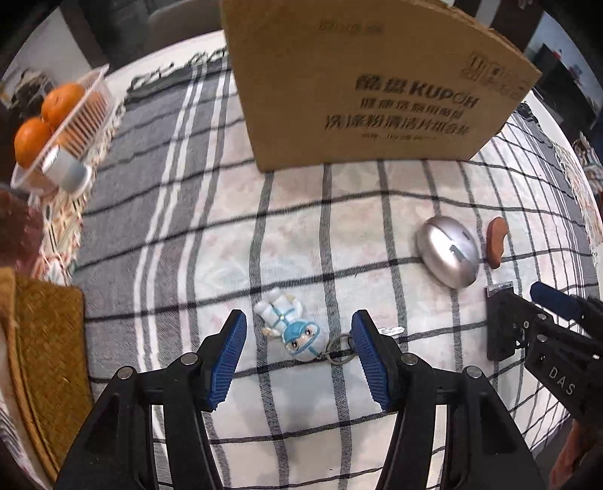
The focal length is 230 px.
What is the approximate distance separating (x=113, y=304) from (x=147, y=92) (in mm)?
319

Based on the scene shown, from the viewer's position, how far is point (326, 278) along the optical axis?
0.545ft

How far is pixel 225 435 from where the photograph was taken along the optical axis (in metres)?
0.134

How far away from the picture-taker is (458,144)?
0.164 m

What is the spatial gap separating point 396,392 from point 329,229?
0.131 metres

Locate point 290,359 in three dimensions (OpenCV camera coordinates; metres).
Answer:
(-0.006, 0.073, 0.152)

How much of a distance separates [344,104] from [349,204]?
0.081 meters

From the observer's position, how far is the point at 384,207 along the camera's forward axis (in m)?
0.181

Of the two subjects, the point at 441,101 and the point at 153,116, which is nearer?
the point at 441,101

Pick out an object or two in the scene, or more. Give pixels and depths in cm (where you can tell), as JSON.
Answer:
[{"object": "woven mat", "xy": [45, 358]}, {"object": "tall cardboard box", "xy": [372, 83], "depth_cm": 10.4}, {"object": "grey cup", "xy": [66, 170]}]

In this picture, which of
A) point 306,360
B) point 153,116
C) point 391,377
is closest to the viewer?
point 391,377

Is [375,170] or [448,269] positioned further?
[375,170]

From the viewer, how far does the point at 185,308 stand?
0.160 m

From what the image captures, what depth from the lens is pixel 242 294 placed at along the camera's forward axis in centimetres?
16.3

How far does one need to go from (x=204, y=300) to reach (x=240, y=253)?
0.045m

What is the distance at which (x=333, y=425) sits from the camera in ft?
0.452

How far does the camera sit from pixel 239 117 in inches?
8.19

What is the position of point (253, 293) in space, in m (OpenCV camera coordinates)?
(-0.033, 0.026, 0.164)
